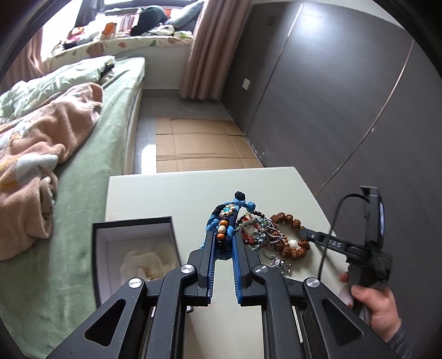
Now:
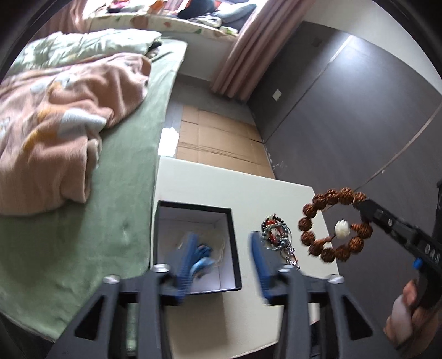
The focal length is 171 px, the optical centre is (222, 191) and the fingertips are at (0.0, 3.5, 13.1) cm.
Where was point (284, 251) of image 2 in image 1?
[268, 250]
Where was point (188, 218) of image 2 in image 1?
[136, 234]
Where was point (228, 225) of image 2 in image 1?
[172, 234]
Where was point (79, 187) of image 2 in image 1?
[39, 224]
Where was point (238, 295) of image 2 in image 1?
[211, 313]
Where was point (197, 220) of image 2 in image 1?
[147, 235]
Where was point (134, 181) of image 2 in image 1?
[87, 208]
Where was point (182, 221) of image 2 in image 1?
[134, 239]
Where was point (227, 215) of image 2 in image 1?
[170, 224]
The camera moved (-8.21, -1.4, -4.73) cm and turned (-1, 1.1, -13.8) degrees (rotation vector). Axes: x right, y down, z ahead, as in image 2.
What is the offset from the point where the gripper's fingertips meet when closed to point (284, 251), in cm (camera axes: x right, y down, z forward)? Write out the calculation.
Same point in image 1: (268, 250)
Lens distortion: too large to triangulate
Depth ≈ 31.8 cm
Right of the camera ≈ 12.7 cm
Down from the camera ≈ 12.3 cm
From the fingertips = (right, down, depth) − fingertips = (12.7, 12.3, 31.8) − (0.0, 3.5, 13.1) = (12.7, 8.8, 18.7) cm
If I closed now, would that point be between the fingertips? no
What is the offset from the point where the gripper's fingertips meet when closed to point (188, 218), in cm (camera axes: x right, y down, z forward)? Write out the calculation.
Same point in image 1: (136, 234)
Lens distortion: too large to triangulate
Depth ≈ 24.7 cm
Right of the camera = (x − centre x) × depth / focal length = (188 − 222) × 24.7 / 171 = -4.9 cm
Down from the camera = (y − centre y) × depth / focal length = (218 − 191) × 24.7 / 171 = 3.9 cm
From the fingertips = (right, down, depth) − fingertips = (-4.9, 3.9, 24.7) − (0.0, 3.5, 13.1) = (-4.9, 0.4, 11.6) cm
If I closed now, would that point be between the fingertips? no
